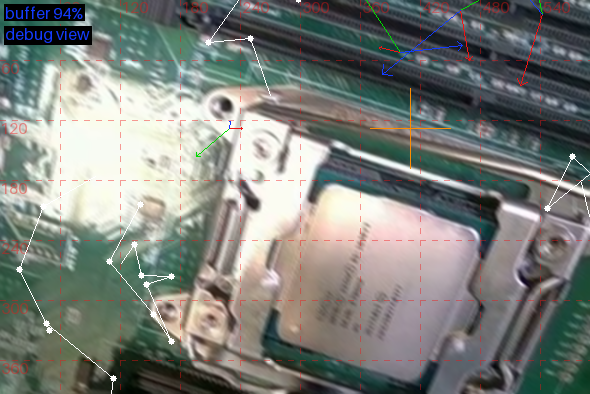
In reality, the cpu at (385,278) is 39 millimetres wide.
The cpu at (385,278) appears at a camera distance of 146 millimetres.
